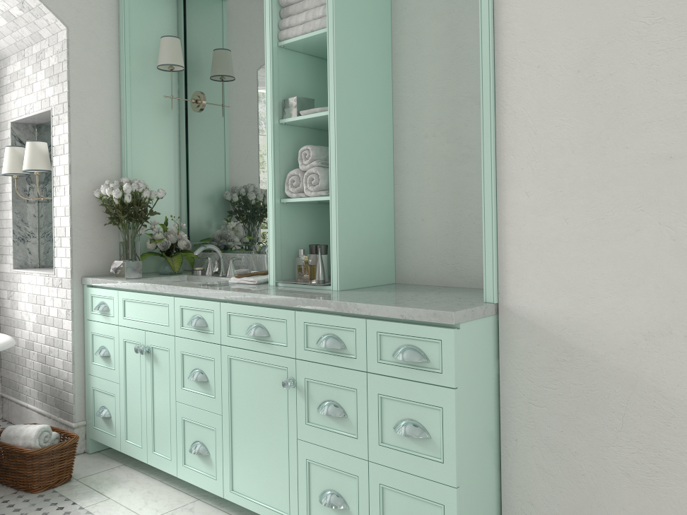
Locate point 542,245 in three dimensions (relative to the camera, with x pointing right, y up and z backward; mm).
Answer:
(731, 45, -2296)

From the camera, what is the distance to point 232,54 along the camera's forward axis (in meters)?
4.10

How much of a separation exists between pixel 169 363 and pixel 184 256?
1063 millimetres

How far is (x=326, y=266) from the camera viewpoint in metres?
3.21

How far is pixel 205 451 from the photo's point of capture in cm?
325

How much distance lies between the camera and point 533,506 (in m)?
2.38

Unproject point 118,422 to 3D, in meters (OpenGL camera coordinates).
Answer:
(-1.36, -1.00, -3.85)

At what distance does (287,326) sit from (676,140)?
169cm

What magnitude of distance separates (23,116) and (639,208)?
162 inches

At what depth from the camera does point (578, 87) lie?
2.17m

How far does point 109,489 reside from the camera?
3560 mm

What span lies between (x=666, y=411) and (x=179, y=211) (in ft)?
11.3

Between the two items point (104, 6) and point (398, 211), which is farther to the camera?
point (104, 6)

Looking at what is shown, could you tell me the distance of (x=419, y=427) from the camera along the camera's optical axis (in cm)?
234

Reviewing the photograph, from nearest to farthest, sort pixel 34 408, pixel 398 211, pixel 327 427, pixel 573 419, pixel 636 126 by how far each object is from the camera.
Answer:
1. pixel 636 126
2. pixel 573 419
3. pixel 327 427
4. pixel 398 211
5. pixel 34 408

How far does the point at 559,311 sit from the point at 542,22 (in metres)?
1.06

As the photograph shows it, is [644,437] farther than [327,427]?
No

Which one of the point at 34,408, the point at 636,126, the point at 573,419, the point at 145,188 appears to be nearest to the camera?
the point at 636,126

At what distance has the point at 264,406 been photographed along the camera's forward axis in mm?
2936

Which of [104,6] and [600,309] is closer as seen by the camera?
[600,309]

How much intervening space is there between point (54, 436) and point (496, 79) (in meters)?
3.15

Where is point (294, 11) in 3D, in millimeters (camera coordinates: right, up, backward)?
(-253, 1263, -3160)

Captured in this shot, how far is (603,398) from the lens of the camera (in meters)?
2.18
